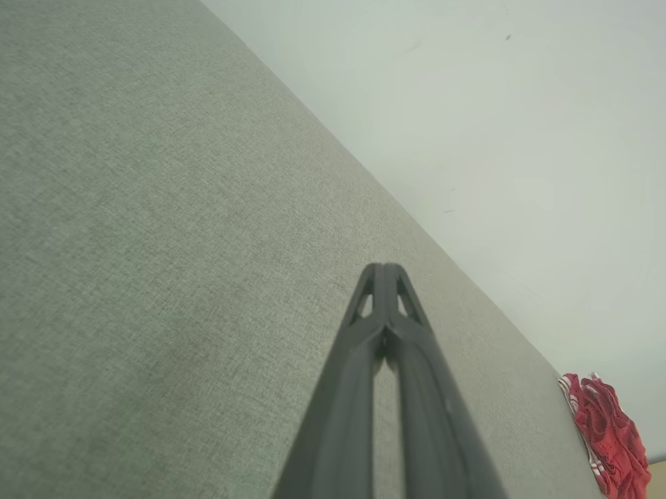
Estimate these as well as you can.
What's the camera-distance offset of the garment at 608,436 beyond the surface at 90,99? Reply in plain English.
Relative to the camera, the garment at 608,436 is deeper than the surface at 90,99 by 10.1 inches.
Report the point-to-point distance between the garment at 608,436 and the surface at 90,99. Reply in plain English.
Straight-line distance, the garment at 608,436 to the surface at 90,99: 28.7 inches.
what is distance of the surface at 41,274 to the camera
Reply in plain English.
Seen from the camera, the surface at 41,274 lies at a depth of 5.5 inches.
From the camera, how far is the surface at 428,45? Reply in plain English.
Seen from the camera, the surface at 428,45 lies at a depth of 20.4 inches.
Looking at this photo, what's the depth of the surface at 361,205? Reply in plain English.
The distance between the lens and the surface at 361,205 is 13.8 inches.
